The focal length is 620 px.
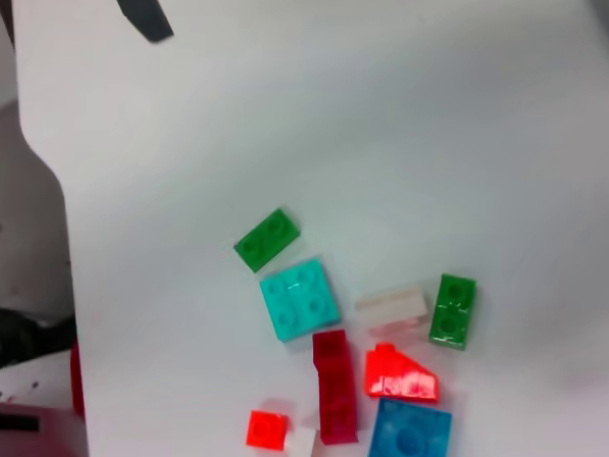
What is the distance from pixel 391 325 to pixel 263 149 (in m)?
0.125

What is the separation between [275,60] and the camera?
0.366 m

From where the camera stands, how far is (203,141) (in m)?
0.358

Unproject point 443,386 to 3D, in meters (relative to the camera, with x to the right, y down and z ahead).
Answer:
(0.063, 0.072, 0.281)

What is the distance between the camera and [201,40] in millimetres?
384

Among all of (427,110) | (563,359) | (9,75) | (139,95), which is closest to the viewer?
(563,359)

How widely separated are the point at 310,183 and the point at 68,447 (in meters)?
0.562

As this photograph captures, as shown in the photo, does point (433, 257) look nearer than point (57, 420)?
Yes

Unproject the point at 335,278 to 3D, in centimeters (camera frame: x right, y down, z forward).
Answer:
(1.5, 2.5, 31.0)

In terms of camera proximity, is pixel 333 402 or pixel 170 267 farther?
pixel 170 267

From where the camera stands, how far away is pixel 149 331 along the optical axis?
32.4 cm

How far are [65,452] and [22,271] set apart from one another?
0.281 meters

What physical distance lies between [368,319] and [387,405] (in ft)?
0.127

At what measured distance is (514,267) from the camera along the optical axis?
29.2cm

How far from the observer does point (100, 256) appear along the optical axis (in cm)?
34.7

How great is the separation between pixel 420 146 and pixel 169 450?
0.197 metres

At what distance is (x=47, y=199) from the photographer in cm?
77.2

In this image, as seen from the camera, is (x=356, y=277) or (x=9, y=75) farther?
(x=9, y=75)

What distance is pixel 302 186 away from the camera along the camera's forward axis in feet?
1.093

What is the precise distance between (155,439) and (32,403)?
643 millimetres

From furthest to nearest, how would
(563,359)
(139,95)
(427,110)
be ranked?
1. (139,95)
2. (427,110)
3. (563,359)

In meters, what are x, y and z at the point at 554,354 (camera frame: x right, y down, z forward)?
(0.111, 0.056, 0.275)

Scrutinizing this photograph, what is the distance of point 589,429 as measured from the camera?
0.859 feet
